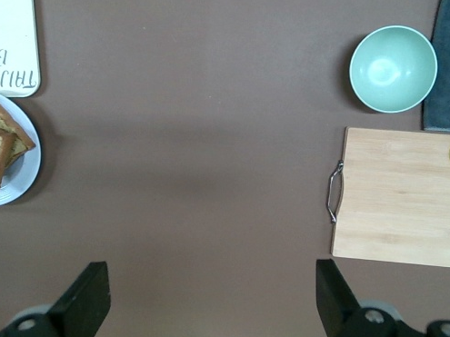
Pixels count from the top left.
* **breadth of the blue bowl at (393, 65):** 12.9 cm
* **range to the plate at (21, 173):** 63.0 cm
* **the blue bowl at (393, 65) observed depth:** 57.7 cm
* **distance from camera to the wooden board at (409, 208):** 61.4 cm
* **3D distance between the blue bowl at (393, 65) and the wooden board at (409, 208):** 25.0 cm
